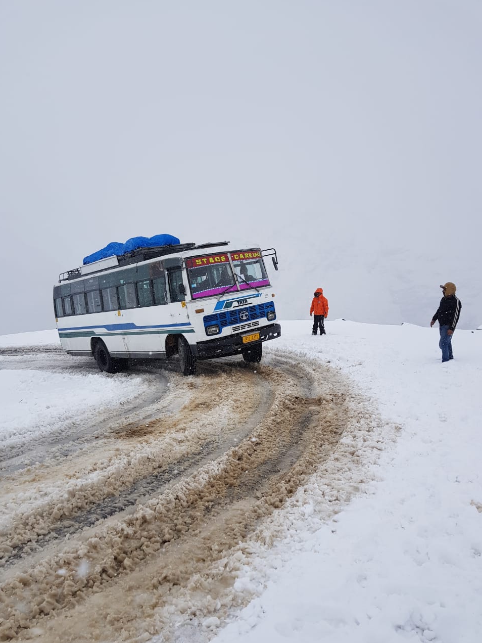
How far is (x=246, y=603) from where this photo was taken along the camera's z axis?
2763 millimetres

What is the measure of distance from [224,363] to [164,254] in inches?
139

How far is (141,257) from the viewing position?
37.1ft

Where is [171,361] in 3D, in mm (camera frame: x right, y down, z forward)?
(-2240, 1297, 13372)

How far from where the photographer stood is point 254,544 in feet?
11.1

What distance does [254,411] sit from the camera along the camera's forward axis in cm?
711

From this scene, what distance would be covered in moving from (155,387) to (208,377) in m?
1.30

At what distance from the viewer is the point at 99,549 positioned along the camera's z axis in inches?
135

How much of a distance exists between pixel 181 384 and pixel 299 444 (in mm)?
4599

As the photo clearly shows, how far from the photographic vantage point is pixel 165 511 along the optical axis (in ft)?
13.0

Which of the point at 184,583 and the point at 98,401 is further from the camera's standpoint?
the point at 98,401

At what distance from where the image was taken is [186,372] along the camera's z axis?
34.5 feet

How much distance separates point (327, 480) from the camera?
4341 millimetres

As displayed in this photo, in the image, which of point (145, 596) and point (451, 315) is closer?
point (145, 596)

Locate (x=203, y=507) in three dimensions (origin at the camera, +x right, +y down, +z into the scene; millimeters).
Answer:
(-367, 1812, 4046)

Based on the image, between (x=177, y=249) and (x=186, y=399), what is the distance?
16.3 ft

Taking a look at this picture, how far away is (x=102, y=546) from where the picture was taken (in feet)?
11.4

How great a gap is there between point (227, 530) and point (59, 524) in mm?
1580

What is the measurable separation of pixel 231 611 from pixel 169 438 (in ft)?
10.8

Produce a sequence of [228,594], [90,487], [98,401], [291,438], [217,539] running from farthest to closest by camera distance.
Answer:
1. [98,401]
2. [291,438]
3. [90,487]
4. [217,539]
5. [228,594]

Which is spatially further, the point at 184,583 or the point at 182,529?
the point at 182,529

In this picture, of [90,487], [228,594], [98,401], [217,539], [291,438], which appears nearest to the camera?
[228,594]

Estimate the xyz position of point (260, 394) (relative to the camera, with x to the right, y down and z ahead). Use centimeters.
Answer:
(39, 144, 824)
